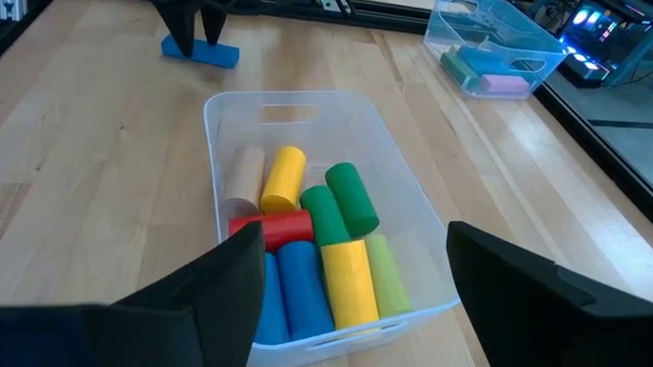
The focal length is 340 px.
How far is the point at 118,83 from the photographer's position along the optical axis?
376 millimetres

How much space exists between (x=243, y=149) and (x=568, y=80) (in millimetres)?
3237

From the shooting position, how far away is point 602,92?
2.67m

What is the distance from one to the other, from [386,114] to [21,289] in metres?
0.38

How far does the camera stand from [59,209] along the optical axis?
0.26 metres

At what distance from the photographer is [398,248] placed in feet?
0.94

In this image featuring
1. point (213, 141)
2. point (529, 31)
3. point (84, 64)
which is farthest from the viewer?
point (529, 31)

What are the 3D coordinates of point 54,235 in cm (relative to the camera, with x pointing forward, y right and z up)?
(24.8, -19.9, -3.8)

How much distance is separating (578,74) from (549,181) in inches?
116.34

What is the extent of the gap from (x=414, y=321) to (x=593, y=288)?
153mm

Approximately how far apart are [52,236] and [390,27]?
570 mm

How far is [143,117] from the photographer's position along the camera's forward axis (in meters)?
0.35

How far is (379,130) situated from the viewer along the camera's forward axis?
0.28 m

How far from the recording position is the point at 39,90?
34.5 centimetres

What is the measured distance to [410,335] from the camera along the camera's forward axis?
0.25 meters

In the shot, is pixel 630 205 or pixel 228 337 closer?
pixel 228 337

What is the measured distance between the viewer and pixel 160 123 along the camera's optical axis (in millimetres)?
347

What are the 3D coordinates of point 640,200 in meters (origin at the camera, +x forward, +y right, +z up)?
(0.399, 0.370, -0.020)

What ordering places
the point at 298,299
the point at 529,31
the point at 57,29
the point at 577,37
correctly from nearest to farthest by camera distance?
the point at 298,299, the point at 57,29, the point at 529,31, the point at 577,37

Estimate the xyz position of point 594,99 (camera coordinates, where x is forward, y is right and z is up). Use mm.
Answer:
(2553, 2019, 634)

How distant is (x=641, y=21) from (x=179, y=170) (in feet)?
10.97

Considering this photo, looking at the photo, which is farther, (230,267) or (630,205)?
(630,205)

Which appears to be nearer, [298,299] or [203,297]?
[203,297]
